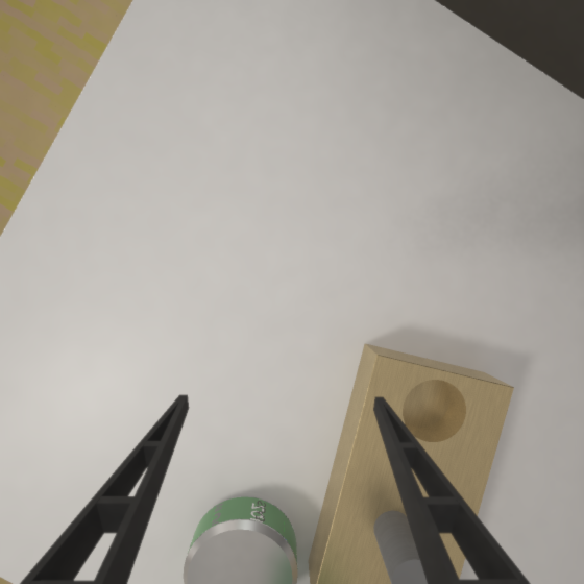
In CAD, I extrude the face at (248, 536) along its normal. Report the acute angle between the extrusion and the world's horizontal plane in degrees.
About 90 deg
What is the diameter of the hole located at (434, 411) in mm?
About 46 mm
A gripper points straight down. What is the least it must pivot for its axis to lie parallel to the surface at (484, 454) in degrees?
About 90 deg
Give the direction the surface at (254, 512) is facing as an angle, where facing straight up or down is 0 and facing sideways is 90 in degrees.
About 90 deg
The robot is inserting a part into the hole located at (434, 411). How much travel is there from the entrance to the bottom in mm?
About 24 mm
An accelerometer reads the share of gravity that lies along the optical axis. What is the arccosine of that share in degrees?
About 4 deg
